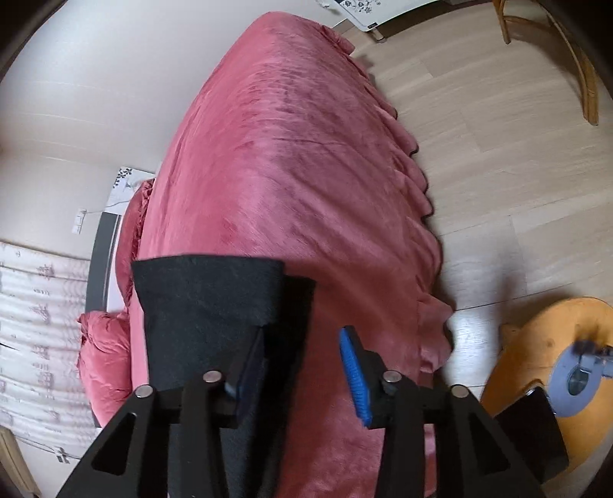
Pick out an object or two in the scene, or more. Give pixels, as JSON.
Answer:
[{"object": "pants", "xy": [207, 303]}]

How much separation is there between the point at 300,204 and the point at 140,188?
115.9cm

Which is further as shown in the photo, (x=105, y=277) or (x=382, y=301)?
(x=105, y=277)

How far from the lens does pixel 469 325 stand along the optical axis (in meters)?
0.38

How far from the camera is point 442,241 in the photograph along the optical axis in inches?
17.17

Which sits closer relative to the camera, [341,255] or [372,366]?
[372,366]

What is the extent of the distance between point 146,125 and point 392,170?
5.569 feet

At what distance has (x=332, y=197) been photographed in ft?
0.73

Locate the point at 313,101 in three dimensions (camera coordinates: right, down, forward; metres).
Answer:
(0.015, -0.216, 0.253)

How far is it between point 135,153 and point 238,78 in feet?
5.78

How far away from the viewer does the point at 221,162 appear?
22.0cm

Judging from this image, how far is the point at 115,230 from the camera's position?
1392 millimetres

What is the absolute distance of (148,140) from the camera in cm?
130.1

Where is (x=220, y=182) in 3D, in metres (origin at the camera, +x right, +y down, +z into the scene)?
(-0.079, -0.081, 0.208)

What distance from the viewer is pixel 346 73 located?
1.197 ft

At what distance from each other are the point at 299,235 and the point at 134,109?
1691 millimetres

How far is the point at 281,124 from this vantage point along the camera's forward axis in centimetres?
21.3

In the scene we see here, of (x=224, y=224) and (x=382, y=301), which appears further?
(x=382, y=301)
